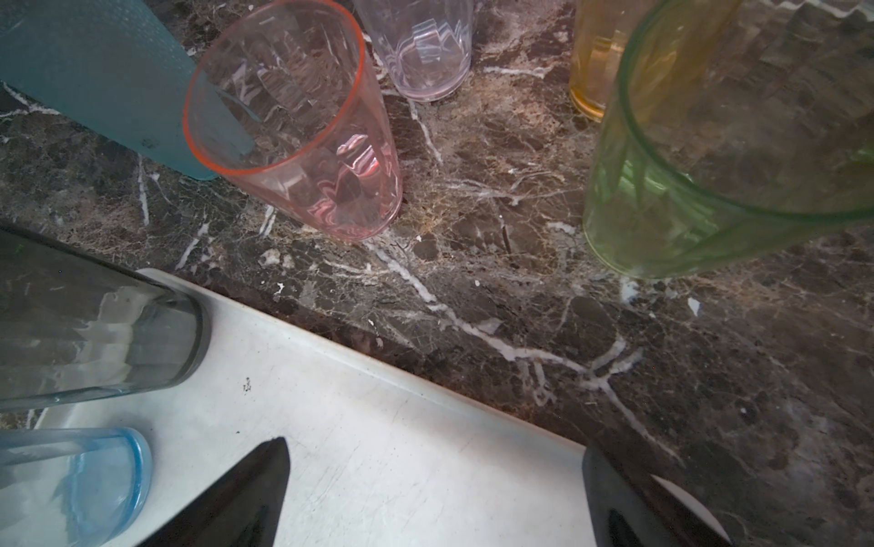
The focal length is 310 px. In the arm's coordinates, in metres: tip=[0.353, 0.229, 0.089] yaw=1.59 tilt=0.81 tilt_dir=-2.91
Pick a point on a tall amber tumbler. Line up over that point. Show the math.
Tall amber tumbler: at (608, 19)
Where the gripper would land: (459, 431)
Offset right in the picture ~ 0.082 m
Offset up in the picture ~ 0.171 m
Picture right, in the arm's axes = (cos(yaw), sin(yaw)) = (cos(1.59), sin(1.59)) = (-0.019, 1.000)
Picture up, in the arm's axes = (-sin(yaw), cos(yaw)) = (-1.000, -0.019)
Move = offset right * picture right + offset up * picture up = 0.082 * (-0.019, 1.000) + 0.171 * (-1.000, -0.019) = (-0.173, 0.079) m
New position = tip + move = (0.353, 0.229) + (-0.173, 0.079) = (0.180, 0.308) m
Distance to move = sqrt((-0.173)**2 + 0.079**2) = 0.190 m
Lined up already (within 0.02 m)? 0.190 >= 0.02, so no
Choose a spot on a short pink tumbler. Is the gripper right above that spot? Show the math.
Short pink tumbler: at (277, 71)
Where the gripper would land: (459, 431)
Offset right in the picture ~ -0.077 m
Offset up in the picture ~ 0.163 m
Picture right, in the arm's axes = (cos(yaw), sin(yaw)) = (cos(1.59), sin(1.59)) = (-0.019, 1.000)
Picture up, in the arm's axes = (-sin(yaw), cos(yaw)) = (-1.000, -0.019)
Move = offset right * picture right + offset up * picture up = -0.077 * (-0.019, 1.000) + 0.163 * (-1.000, -0.019) = (-0.162, -0.080) m
New position = tip + move = (0.353, 0.229) + (-0.162, -0.080) = (0.191, 0.149) m
Distance to move = sqrt((-0.162)**2 + (-0.080)**2) = 0.181 m
Lined up (within 0.02 m)? 0.181 >= 0.02, so no
